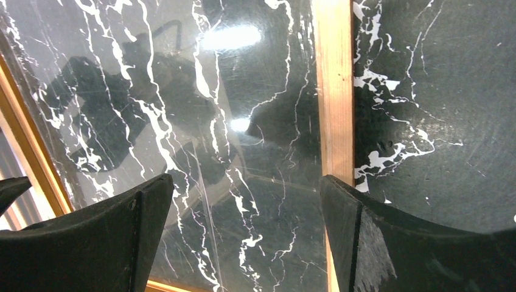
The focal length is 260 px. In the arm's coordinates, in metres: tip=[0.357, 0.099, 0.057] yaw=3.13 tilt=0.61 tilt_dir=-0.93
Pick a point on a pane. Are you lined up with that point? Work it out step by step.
Pane: at (167, 85)
Going straight down, the gripper lands at: (270, 151)
Offset right in the picture ≈ -0.080 m
Offset up in the picture ≈ 0.042 m
Picture right, in the arm's axes = (cos(yaw), sin(yaw)) = (cos(3.13), sin(3.13)) = (-1.000, 0.012)
Picture up, in the arm's axes = (-sin(yaw), cos(yaw)) = (-0.012, -1.000)
Move = offset right * picture right + offset up * picture up = -0.080 * (-1.000, 0.012) + 0.042 * (-0.012, -1.000) = (0.079, -0.043) m
New position = tip + move = (0.357, 0.099) + (0.079, -0.043) = (0.436, 0.056) m
Distance to move = sqrt(0.079^2 + (-0.043)^2) = 0.090 m
Lined up (within 0.02 m)? 0.090 >= 0.02, so no
